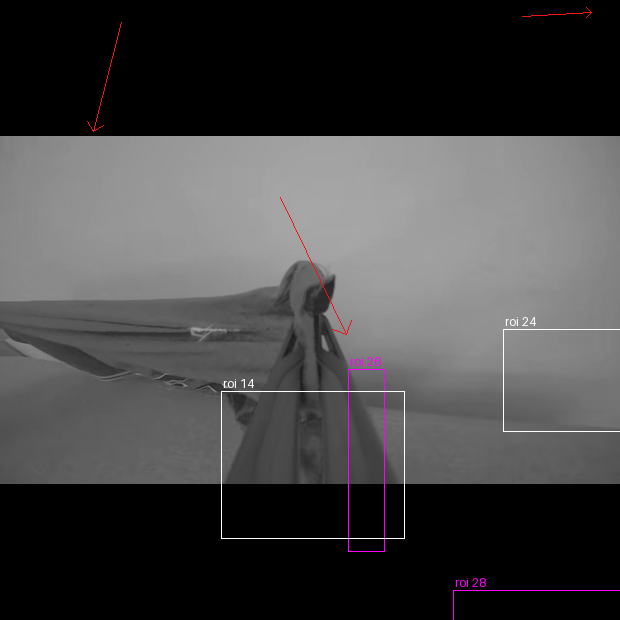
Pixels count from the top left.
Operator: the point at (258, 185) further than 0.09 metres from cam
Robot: Yes
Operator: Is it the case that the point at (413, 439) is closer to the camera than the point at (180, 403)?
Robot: Yes
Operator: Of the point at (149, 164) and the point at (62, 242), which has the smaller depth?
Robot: The point at (149, 164)
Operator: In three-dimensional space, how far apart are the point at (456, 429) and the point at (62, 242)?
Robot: 0.521 metres
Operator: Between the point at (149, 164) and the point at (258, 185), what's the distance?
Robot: 0.103 metres
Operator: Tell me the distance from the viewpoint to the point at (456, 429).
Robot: 0.251 metres
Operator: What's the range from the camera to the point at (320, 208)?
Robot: 0.215 metres
